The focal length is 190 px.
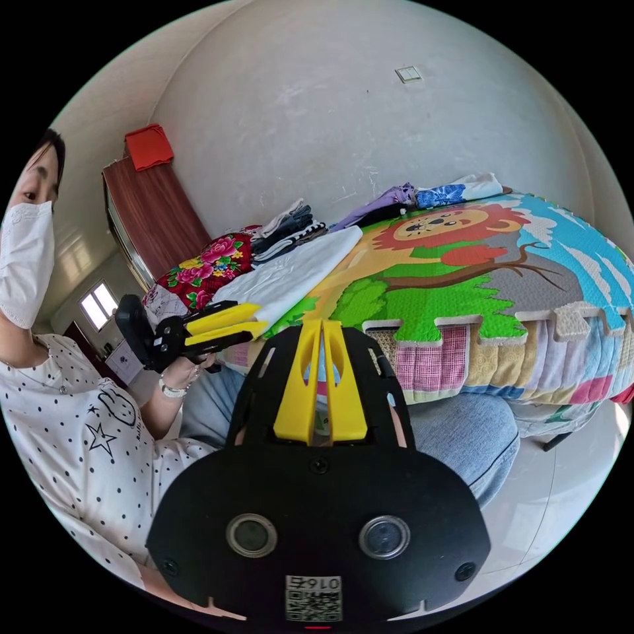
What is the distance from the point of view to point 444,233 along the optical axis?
1.255 ft

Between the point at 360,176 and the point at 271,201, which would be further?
the point at 271,201

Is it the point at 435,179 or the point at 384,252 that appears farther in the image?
the point at 435,179

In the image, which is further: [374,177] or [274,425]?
[374,177]

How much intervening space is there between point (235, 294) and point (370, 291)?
0.632m

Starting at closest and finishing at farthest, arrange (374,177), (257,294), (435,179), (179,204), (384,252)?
(384,252) → (257,294) → (435,179) → (374,177) → (179,204)

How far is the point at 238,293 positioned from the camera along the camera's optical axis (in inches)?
29.55

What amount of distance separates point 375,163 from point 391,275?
1.184 metres

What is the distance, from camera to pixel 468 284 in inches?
8.35

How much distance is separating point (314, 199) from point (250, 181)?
0.665m

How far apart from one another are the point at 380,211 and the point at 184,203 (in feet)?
7.554

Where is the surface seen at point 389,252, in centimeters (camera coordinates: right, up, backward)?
(17.9, 17.6, -43.7)

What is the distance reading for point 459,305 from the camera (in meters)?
0.197

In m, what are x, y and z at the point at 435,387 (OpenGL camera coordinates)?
(0.165, -0.093, -0.223)

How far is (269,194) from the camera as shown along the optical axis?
4.586ft

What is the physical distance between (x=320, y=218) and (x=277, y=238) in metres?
0.502

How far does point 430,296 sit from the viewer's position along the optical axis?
0.778 feet

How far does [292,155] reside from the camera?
1093mm

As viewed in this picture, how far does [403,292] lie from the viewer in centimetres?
27.6

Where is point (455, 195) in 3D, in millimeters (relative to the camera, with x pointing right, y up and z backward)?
(628, 582, -596)

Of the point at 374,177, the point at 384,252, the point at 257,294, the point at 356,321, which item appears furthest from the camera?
the point at 374,177

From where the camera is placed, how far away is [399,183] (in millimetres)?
988
